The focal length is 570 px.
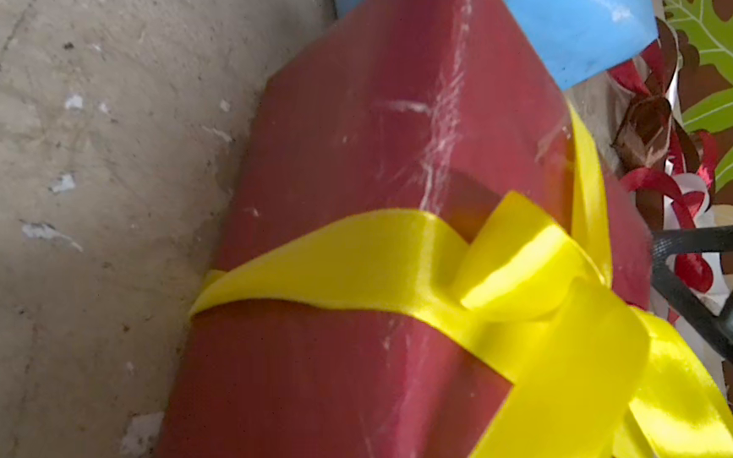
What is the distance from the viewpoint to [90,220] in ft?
0.452

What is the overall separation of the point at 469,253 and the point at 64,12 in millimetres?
115

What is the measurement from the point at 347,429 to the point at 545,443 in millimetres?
37

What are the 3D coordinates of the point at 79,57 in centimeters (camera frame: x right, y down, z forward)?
(-7.2, -3.9, 14.6)

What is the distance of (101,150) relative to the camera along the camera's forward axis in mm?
144

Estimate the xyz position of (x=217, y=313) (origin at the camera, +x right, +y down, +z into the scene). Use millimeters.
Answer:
(-37, 20, 136)

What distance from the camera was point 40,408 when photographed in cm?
11.8

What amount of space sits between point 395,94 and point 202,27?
7.9 centimetres

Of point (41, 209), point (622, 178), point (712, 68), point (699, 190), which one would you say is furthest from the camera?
point (712, 68)

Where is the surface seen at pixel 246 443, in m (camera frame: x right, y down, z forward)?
(-0.024, 0.040, 0.106)

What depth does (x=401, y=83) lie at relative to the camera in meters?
0.131

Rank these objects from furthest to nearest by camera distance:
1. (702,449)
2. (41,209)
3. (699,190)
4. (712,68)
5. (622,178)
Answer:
(712,68)
(699,190)
(622,178)
(702,449)
(41,209)

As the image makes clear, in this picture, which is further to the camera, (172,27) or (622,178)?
(622,178)

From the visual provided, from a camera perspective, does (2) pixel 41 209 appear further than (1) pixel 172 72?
No

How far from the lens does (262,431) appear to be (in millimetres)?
104

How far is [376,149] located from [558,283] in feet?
0.149

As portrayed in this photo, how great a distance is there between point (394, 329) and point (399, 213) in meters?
0.023

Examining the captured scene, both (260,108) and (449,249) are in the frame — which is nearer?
(449,249)

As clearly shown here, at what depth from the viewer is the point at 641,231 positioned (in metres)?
0.205

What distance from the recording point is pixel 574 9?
0.693ft

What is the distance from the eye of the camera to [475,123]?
4.99 inches

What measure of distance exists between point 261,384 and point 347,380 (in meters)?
0.024

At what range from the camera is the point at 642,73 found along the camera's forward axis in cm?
50.7
